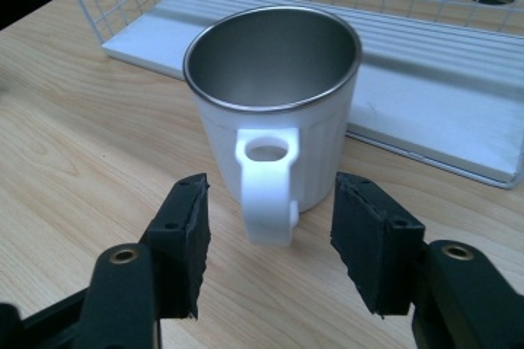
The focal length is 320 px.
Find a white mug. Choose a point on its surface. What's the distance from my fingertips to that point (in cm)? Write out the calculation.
Where the fingertips would meet: at (270, 192), depth ≈ 11.2 cm
White mug: at (272, 61), depth ≈ 18.4 cm
Forward = object depth - fingertip depth = 18.4 - 11.2 = 7.2 cm
Right of the fingertips ≈ 0.7 cm
Down from the fingertips ≈ -7.2 cm
Distance = √(forward² + right² + down²) = √(7.2² + 0.7² + (-7.2)²) = 10.2 cm
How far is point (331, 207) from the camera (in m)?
0.214
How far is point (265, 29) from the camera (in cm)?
18.2
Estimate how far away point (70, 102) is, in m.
0.317
